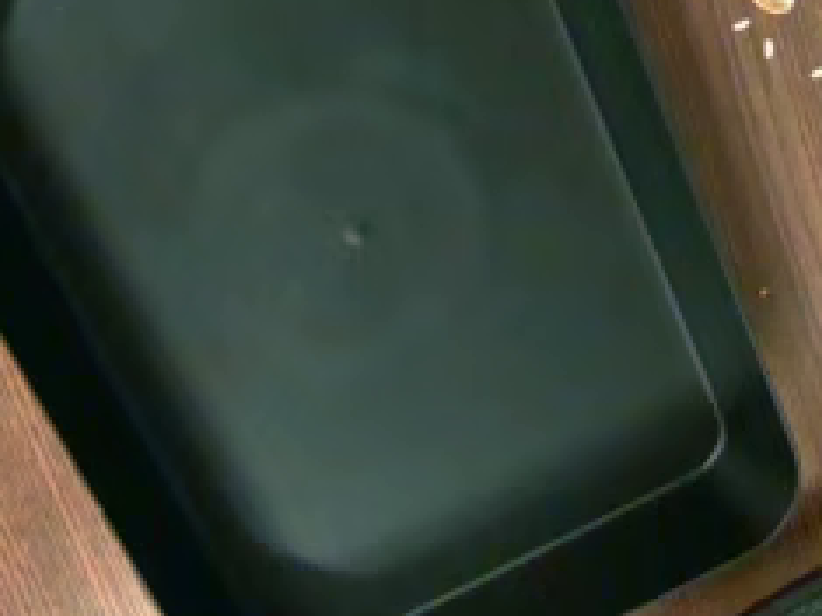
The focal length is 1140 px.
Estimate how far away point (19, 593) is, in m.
0.343
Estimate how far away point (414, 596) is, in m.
0.372
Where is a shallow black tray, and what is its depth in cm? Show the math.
Position in the image: (222, 12)
Opposite edges: (14, 353), (653, 97)
Apparent span = √((653 - 14)² + (353 - 97)²) = 688 px
Physical span ≈ 19.9 cm
Distance from the camera = focal length × physical span / apparent span = 1140 × 19.9 / 688 = 33.0 cm
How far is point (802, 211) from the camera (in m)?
0.379
